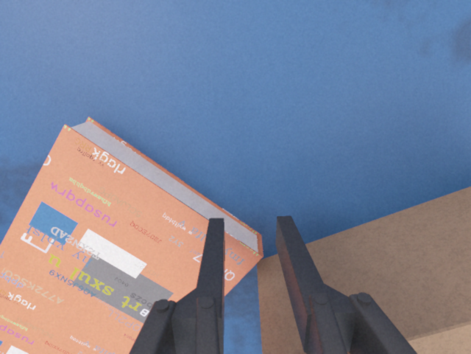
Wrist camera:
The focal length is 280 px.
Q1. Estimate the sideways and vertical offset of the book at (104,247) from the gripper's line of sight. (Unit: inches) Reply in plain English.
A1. Correction is 3.5 inches left and 0.7 inches down.

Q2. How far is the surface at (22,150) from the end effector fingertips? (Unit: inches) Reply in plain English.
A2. 6.0 inches from the fingertips.

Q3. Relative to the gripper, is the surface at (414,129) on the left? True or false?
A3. False.

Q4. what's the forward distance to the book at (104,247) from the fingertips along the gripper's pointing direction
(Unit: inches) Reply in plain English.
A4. About 0.5 inches along the axis.

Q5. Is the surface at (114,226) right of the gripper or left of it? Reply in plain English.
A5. Left, no doubt.

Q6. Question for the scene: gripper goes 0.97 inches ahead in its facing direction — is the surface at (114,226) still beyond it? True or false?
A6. False.

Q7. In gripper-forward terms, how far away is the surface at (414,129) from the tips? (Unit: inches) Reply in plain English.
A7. Something like 1.1 inches.

